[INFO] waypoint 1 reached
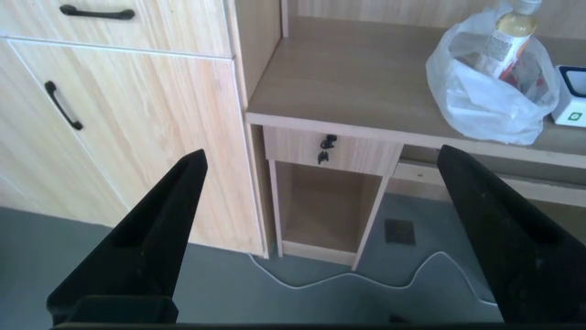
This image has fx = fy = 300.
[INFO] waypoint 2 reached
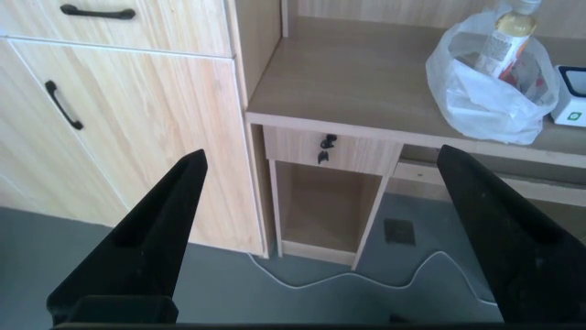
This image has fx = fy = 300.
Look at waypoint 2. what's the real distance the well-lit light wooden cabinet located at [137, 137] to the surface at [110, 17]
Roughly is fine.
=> 11 inches
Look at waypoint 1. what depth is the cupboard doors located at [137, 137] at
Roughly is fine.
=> 27 inches
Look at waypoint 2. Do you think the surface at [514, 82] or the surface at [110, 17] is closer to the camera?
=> the surface at [110, 17]
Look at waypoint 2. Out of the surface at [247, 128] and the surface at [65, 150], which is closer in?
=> the surface at [247, 128]
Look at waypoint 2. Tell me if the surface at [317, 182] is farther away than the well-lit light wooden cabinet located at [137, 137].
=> yep
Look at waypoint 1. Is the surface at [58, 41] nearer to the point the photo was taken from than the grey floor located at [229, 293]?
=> yep
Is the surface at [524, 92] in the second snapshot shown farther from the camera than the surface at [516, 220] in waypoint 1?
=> yep
